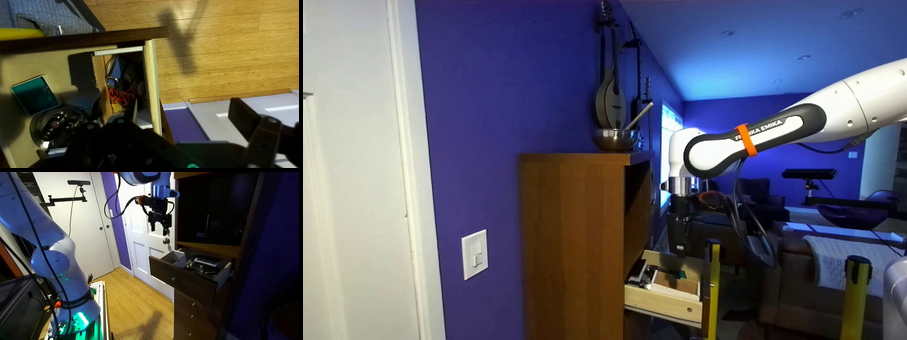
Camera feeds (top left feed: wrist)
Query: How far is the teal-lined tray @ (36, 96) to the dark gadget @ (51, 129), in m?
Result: Approximately 0.08m.
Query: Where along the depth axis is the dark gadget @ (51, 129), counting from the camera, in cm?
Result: Approximately 37cm.
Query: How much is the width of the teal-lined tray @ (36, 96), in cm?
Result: Approximately 7cm.
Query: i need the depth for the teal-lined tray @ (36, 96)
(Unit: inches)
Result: Approximately 14in.
